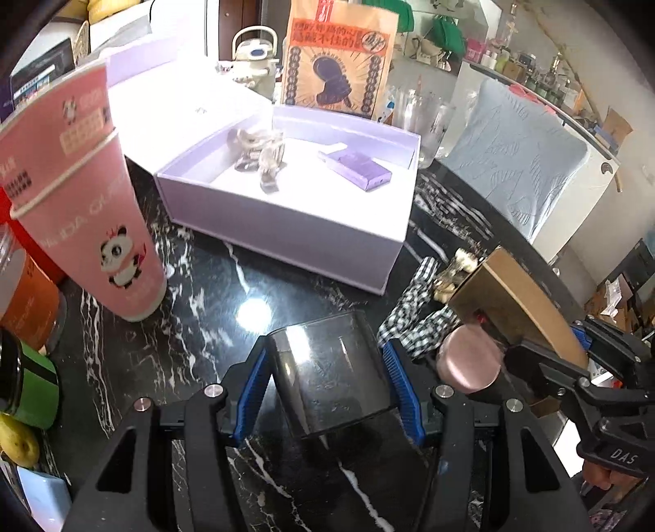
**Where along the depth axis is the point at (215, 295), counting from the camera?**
Around 7.2 inches

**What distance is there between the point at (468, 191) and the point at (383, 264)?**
Around 10.2 inches

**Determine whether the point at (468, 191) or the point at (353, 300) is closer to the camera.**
The point at (353, 300)

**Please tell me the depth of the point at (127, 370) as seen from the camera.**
Around 5.3 inches

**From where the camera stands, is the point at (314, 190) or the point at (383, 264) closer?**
The point at (383, 264)

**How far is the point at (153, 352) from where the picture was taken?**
Around 5.8 inches

